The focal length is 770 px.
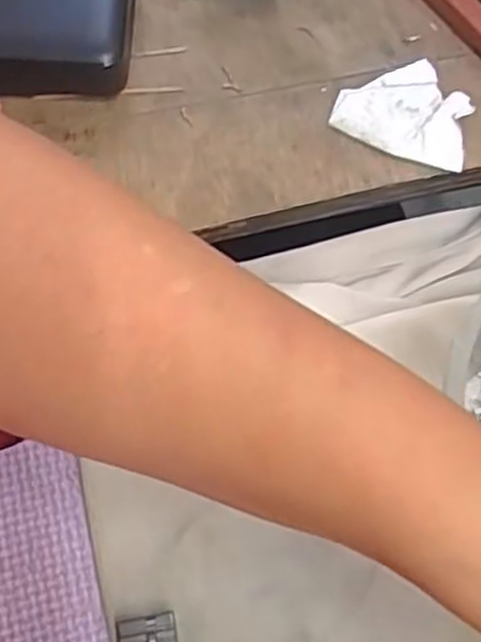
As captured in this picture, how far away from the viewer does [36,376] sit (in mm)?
168

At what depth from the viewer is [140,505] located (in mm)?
282

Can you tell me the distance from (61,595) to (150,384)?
14.8 cm

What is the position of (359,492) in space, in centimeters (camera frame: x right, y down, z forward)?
(2.3, 3.3, 15.2)

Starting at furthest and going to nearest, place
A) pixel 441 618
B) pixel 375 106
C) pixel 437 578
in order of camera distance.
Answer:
pixel 375 106
pixel 441 618
pixel 437 578

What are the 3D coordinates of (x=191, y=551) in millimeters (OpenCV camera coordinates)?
(-17, 81, 277)

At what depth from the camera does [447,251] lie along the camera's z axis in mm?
323

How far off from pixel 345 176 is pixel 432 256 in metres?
0.056

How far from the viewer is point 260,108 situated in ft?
1.012

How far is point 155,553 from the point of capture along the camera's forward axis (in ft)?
0.912

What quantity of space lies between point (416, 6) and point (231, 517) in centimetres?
22.4

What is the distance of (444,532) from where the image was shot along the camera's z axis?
146 mm

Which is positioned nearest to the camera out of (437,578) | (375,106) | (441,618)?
(437,578)

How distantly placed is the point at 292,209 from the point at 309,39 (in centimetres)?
7.8

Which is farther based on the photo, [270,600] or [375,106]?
[375,106]

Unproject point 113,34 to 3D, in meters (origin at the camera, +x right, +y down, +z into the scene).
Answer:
(-0.049, -0.111, 0.292)

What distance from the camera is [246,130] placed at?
12.02 inches

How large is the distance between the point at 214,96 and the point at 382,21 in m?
0.080

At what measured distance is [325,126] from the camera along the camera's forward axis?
12.03 inches

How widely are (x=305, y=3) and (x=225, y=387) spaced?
226mm

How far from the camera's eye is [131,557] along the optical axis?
278 millimetres
